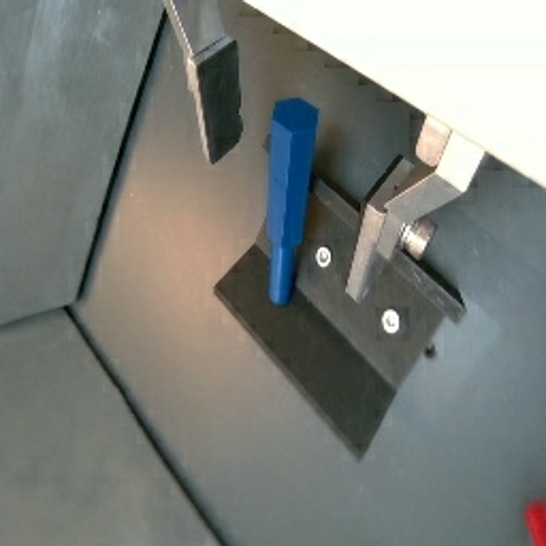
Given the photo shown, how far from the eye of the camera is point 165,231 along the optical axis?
0.941ft

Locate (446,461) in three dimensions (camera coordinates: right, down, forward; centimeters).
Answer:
(10.9, 8.6, 20.0)

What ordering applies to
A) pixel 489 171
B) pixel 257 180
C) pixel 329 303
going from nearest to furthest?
pixel 489 171 → pixel 329 303 → pixel 257 180

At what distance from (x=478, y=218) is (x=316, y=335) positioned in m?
0.106

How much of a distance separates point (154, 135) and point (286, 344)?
180mm

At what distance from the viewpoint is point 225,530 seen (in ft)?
0.920

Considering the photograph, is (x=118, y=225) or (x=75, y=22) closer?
(x=75, y=22)

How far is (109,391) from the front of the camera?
12.61 inches

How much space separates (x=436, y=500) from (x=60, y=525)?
0.290 meters

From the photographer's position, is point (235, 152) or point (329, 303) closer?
point (329, 303)

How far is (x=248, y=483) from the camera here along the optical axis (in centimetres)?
26.6

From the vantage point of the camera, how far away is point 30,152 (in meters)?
0.281

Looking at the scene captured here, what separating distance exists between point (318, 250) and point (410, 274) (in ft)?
0.218

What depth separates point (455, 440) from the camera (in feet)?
0.646

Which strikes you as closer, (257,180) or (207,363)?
(257,180)

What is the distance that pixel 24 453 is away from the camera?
11.57 inches

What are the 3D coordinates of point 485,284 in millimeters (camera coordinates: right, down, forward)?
(122, 5, 185)

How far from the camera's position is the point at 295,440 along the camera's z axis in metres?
0.244

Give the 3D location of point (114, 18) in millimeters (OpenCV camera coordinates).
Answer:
(-120, -150, 258)

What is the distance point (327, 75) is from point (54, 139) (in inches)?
9.05

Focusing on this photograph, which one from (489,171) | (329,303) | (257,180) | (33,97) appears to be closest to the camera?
(489,171)

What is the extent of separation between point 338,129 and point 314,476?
0.600ft

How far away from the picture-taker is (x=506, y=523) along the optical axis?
18.8 cm
